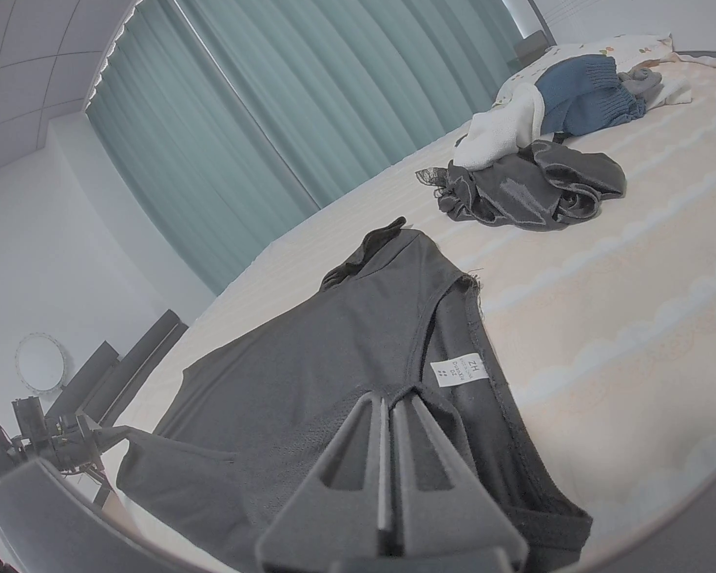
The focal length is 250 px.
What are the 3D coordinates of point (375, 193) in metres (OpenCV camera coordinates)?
(0.055, -0.313, 0.815)

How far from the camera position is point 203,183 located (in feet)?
5.962

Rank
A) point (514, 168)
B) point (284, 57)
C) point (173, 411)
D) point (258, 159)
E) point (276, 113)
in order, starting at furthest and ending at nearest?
point (258, 159) → point (276, 113) → point (284, 57) → point (173, 411) → point (514, 168)

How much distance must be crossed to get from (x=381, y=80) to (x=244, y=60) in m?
0.933

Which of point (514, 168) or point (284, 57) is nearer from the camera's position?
point (514, 168)

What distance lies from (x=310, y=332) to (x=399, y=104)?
59.82 inches

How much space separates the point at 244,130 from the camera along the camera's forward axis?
59.80 inches

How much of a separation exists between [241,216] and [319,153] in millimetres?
872

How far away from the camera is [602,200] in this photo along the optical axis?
0.166m

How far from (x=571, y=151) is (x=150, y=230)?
117.92 inches

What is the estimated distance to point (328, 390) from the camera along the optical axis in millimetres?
213

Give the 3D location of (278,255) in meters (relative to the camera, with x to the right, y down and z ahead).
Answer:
(-0.324, -0.122, 1.000)

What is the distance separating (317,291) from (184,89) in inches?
82.56

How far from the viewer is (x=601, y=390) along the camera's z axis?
0.291 feet

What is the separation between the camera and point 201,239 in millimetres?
2171

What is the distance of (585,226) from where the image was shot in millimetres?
164

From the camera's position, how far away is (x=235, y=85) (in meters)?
1.317

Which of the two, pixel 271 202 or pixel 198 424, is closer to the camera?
pixel 198 424

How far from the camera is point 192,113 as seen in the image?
4.784 feet

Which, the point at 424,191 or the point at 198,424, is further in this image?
the point at 424,191

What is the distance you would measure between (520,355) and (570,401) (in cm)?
4.4

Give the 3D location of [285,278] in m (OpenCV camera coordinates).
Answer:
(-0.186, -0.018, 0.639)

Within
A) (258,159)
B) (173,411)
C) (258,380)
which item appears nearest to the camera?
(258,380)
